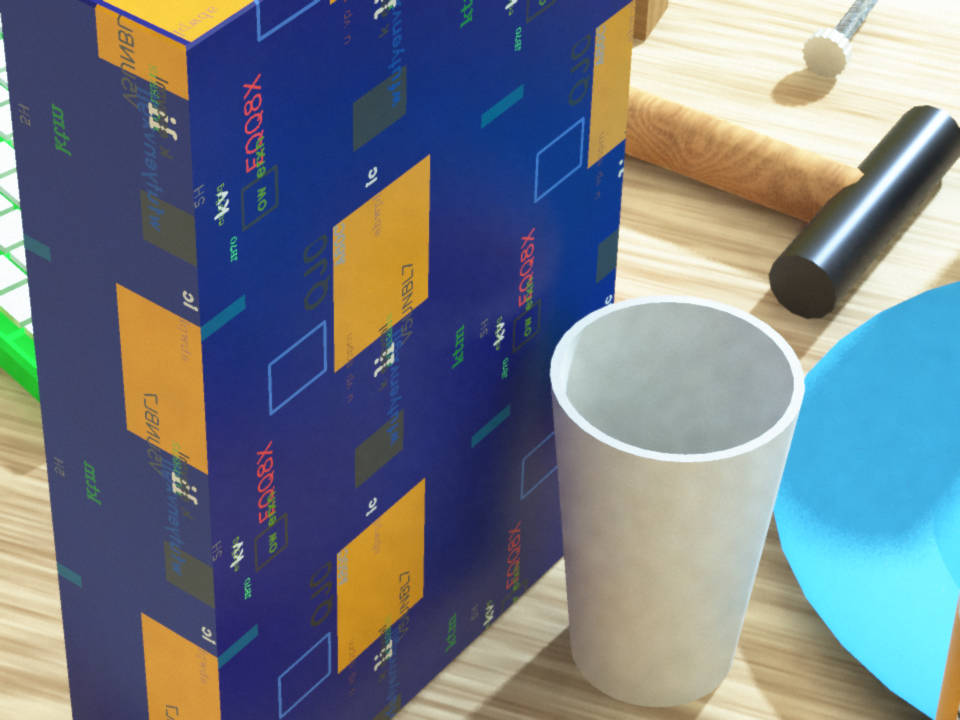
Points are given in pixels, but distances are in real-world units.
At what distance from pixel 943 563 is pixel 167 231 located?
0.346 m

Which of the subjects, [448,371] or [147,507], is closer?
[147,507]

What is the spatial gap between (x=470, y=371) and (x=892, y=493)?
191 millimetres

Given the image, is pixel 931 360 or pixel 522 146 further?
pixel 931 360

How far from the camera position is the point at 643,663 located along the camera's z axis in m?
0.856

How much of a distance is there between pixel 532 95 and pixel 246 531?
0.143m

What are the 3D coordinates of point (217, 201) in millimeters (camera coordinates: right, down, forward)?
(-62, -37, 667)

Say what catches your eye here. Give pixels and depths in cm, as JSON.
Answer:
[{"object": "cup", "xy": [663, 512], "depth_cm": 80.5}]

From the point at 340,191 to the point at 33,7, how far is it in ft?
0.313

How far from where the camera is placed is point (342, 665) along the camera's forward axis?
0.822m

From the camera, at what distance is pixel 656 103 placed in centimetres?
107.1

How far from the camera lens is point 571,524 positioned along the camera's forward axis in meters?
0.836

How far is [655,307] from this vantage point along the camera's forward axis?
0.844 m

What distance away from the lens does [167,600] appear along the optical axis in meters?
0.760

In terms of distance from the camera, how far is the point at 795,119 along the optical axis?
3.638 ft

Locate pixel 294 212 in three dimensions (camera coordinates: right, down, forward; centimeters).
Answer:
(-4.6, -3.6, 69.7)

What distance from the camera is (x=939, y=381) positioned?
976 mm

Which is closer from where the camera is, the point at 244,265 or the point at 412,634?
the point at 244,265
